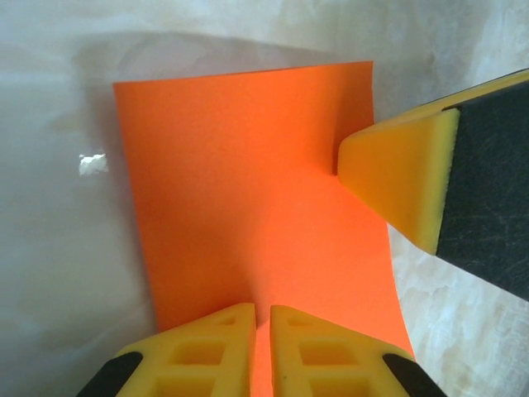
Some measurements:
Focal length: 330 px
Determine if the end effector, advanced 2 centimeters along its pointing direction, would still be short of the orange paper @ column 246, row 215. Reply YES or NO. NO
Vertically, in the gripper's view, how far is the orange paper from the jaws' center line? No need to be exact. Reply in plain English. You need 3 centimeters up.
